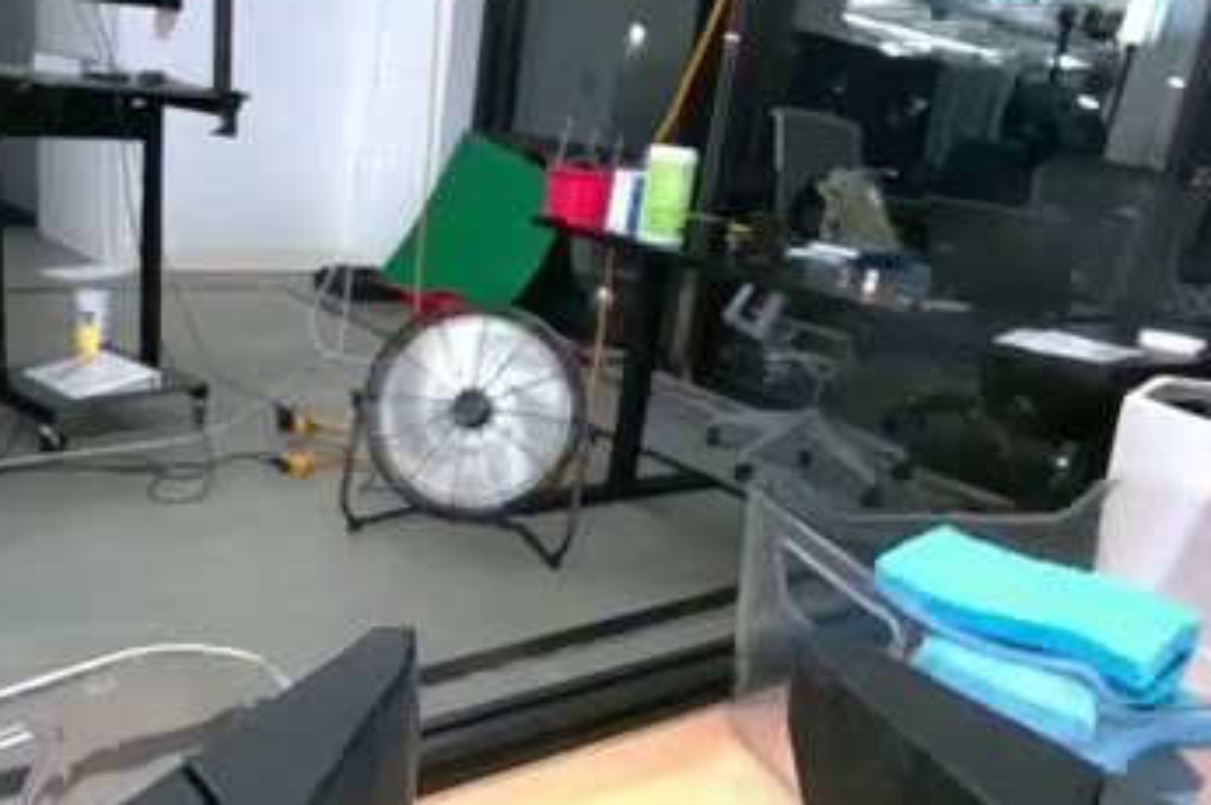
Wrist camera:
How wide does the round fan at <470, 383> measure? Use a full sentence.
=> The round fan at <470, 383> measures 0.463 meters across.
